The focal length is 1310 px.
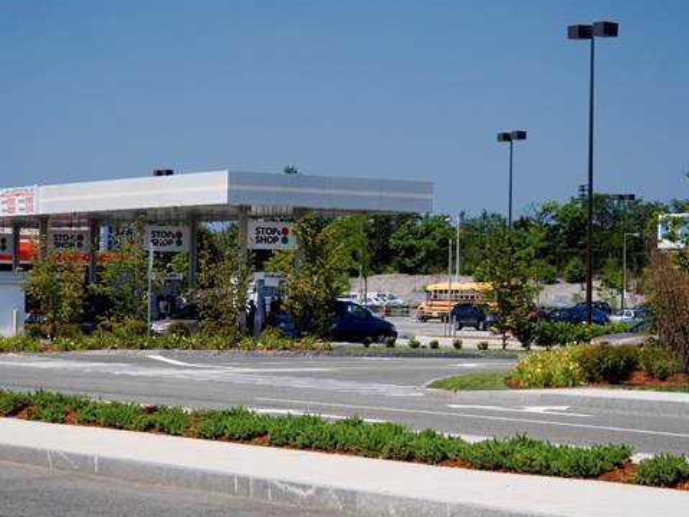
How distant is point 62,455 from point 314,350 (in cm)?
2619

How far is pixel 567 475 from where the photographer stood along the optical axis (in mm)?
12804

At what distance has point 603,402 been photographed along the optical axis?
23013 mm

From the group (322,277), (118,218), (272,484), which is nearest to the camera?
(272,484)

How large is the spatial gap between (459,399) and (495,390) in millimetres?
1015

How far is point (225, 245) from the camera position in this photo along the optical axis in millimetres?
43785

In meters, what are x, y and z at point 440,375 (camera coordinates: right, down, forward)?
(2.37, 2.87, 32.48)

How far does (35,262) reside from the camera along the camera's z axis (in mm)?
42820

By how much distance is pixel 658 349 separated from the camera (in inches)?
1106

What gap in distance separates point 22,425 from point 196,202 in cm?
2745

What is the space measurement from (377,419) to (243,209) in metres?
27.0

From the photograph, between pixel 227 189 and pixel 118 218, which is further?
pixel 118 218

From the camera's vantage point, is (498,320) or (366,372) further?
(498,320)

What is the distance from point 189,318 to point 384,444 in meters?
31.7

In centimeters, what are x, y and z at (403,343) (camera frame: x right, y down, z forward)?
(227, 327, 5071)

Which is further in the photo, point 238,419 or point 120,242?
point 120,242

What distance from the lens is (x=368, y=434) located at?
14.6 metres

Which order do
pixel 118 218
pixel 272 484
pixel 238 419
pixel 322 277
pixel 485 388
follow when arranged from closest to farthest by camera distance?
pixel 272 484 < pixel 238 419 < pixel 485 388 < pixel 322 277 < pixel 118 218

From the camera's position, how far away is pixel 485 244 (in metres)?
45.6

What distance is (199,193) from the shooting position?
44.1m

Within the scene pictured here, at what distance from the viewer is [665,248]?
3297 cm

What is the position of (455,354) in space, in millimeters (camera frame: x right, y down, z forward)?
(3491, 3039, 41548)

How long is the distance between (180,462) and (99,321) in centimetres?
3149
